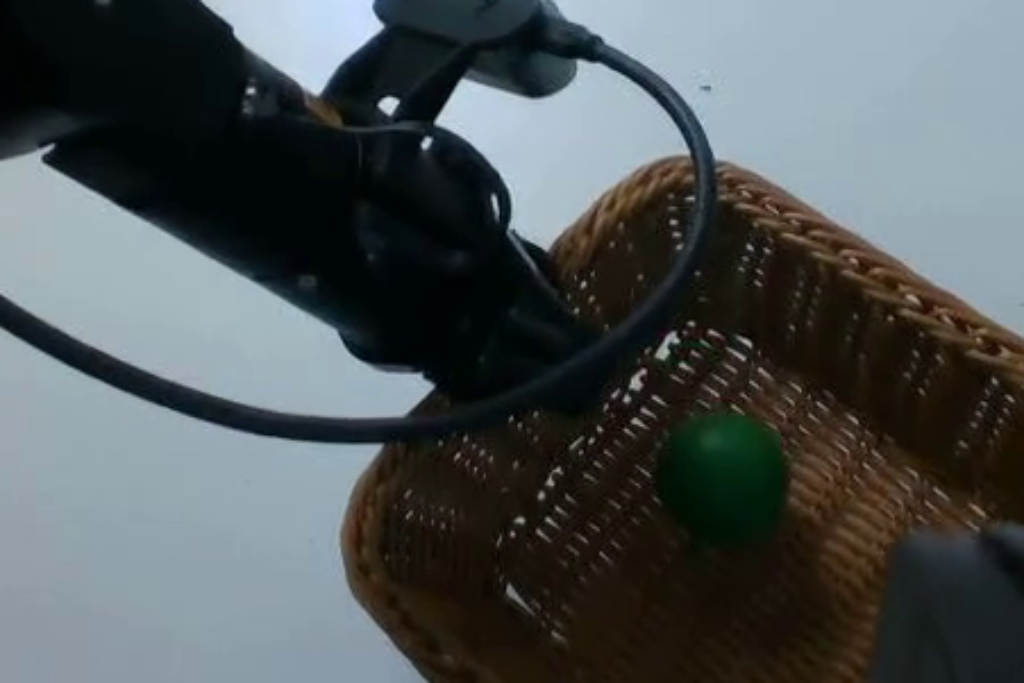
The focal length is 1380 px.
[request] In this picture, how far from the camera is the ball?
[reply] 0.483 m.
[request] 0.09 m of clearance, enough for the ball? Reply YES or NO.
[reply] YES.
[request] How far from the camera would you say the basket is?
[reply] 0.473 m.
